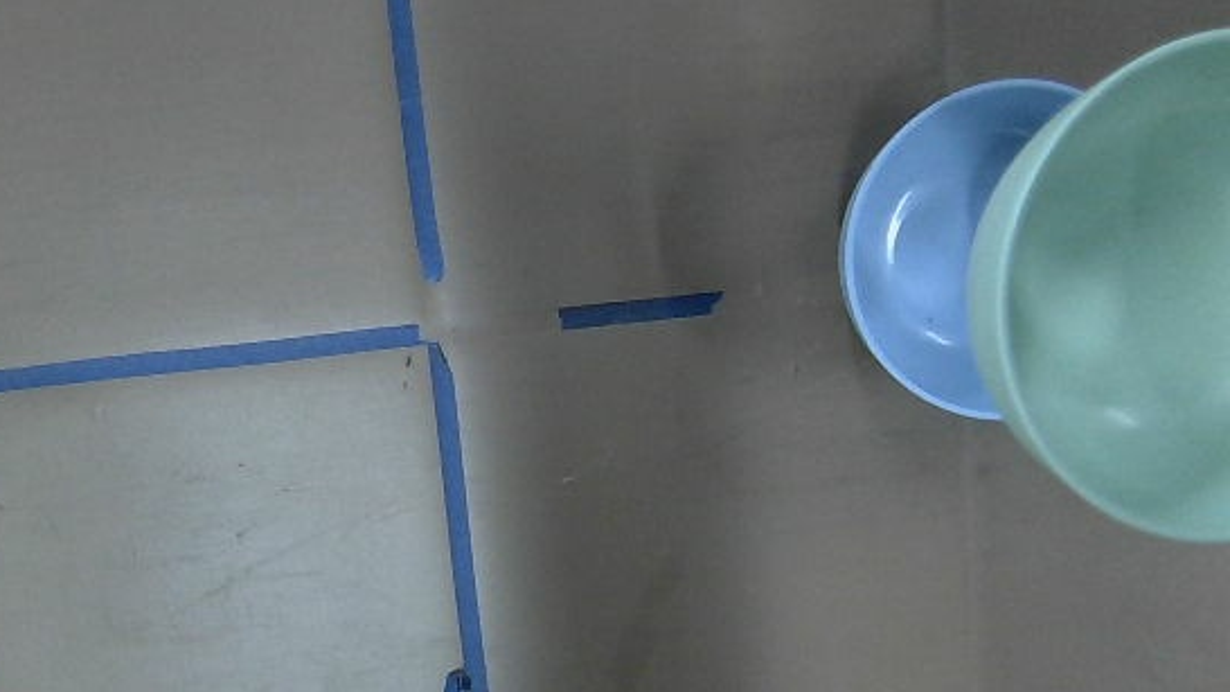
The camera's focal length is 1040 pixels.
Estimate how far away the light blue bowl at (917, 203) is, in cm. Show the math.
Physical span ≈ 12.3 cm
Edge pixels: (905, 384), (980, 85)
Apparent span = √((980 − 905)² + (384 − 85)²) = 308 px
Depth = focal length × physical span ÷ apparent span = 1040 × 12.3 ÷ 308 = 41.5 cm
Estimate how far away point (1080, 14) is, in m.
0.46
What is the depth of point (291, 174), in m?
0.46
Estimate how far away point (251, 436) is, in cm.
47.4
